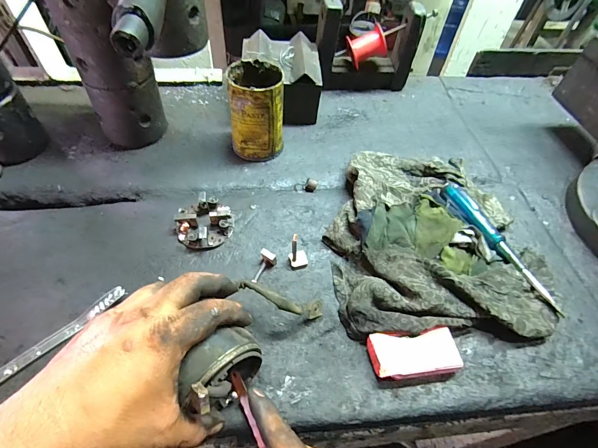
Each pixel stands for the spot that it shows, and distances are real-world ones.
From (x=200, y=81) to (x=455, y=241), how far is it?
48.8 cm

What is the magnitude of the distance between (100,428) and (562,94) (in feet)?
2.342

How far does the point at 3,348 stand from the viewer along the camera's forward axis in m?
0.335

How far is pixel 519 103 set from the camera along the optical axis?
63.9 centimetres

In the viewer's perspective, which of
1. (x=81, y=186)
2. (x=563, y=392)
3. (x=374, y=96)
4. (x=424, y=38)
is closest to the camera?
(x=563, y=392)

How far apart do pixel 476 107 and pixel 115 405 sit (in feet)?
2.266

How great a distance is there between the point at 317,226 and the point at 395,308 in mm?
144

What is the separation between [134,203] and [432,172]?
41.0 cm

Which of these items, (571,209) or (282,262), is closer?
(282,262)

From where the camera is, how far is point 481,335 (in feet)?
1.178

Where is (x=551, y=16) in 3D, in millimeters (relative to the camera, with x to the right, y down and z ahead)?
(604, -496, 814)

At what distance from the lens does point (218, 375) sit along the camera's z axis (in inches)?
10.03

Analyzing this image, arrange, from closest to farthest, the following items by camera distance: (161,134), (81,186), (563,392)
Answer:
(563,392) < (81,186) < (161,134)

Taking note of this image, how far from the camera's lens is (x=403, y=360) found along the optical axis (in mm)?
322

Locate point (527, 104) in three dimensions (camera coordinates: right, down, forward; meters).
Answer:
(0.427, -0.223, 0.636)

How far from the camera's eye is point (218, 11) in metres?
0.919

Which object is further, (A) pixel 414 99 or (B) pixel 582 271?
(A) pixel 414 99

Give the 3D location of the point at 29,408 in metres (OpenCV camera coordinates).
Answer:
(-0.162, 0.111, 0.204)

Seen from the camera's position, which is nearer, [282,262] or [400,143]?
[282,262]

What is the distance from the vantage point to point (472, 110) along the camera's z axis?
0.623m

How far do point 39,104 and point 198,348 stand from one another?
0.528m

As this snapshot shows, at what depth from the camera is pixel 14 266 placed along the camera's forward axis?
0.386m

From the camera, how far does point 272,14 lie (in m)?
2.389
